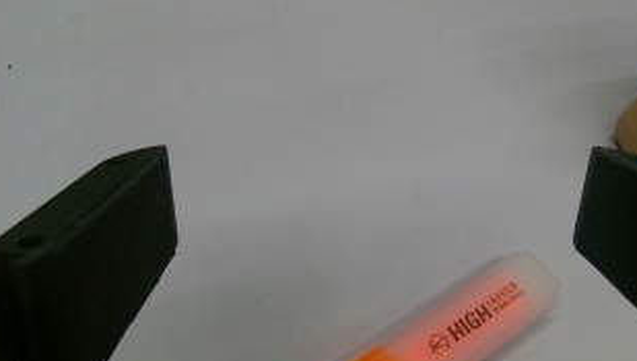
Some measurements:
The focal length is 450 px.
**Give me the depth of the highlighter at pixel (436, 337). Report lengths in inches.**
Roughly 6.5 inches

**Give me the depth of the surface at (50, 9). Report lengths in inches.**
Roughly 10.5 inches

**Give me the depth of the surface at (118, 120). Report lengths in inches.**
Roughly 8.8 inches

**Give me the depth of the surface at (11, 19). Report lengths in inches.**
Roughly 10.1 inches

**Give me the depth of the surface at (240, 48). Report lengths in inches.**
Roughly 10.4 inches

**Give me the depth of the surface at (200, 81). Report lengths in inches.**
Roughly 9.7 inches

